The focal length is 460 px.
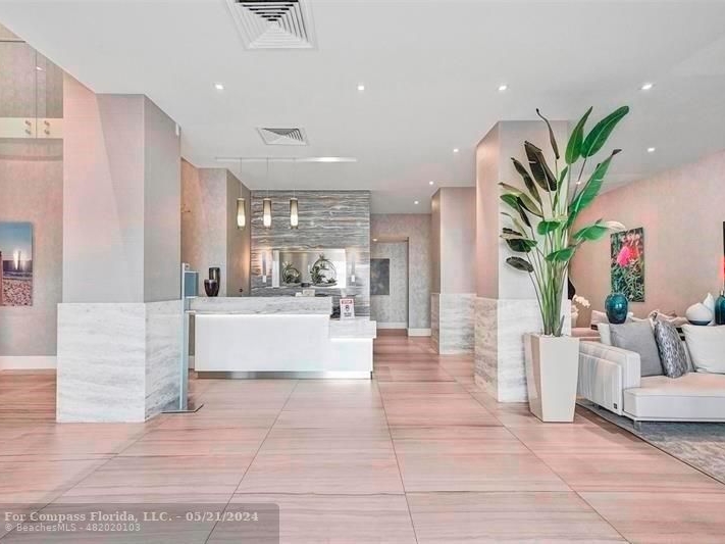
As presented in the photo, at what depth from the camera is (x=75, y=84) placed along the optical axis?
4.35 meters

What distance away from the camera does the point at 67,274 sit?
14.0 feet

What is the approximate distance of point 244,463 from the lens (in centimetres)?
323

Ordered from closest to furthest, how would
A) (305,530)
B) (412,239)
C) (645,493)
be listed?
(305,530) → (645,493) → (412,239)

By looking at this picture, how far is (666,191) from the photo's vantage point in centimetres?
750

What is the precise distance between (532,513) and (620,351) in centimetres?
227

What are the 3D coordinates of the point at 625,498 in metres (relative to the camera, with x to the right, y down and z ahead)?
(1.57, 1.35, 2.76)

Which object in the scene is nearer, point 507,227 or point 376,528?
point 376,528

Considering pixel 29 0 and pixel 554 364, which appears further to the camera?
pixel 554 364

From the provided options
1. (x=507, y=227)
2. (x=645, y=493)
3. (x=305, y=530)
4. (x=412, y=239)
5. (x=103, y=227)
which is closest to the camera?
(x=305, y=530)

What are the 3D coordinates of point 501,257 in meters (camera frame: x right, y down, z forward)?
(1.52, -0.16, 5.06)

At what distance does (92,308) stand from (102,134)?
1650 millimetres

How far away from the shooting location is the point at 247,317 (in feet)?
20.5

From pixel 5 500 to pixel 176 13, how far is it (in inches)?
126

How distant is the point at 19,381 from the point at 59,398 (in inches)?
90.4

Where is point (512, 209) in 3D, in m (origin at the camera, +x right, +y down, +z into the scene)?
(1.64, -0.68, 5.06)

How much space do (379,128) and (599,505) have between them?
4131 mm

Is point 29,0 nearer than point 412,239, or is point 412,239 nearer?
point 29,0

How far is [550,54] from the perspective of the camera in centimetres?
360

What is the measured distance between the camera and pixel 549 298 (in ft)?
15.0

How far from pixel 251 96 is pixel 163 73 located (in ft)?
2.64

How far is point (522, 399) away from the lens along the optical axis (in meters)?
5.00

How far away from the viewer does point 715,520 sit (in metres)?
2.52
